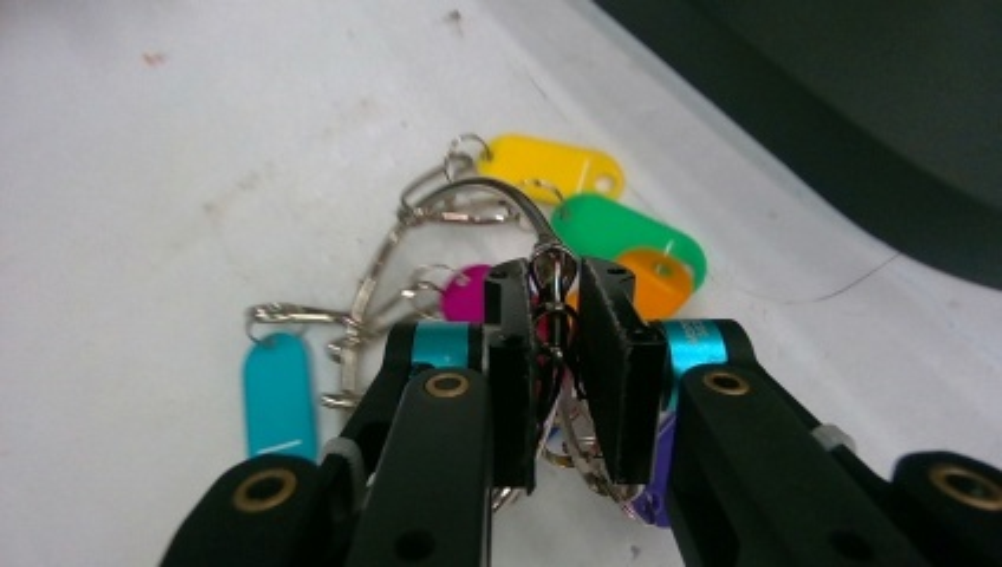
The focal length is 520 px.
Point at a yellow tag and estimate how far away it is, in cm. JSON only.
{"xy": [544, 166], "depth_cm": 17.0}
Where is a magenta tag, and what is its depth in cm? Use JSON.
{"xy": [464, 289], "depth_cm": 15.0}
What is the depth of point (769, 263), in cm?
14.8
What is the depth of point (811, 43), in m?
0.17
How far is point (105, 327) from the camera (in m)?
0.18
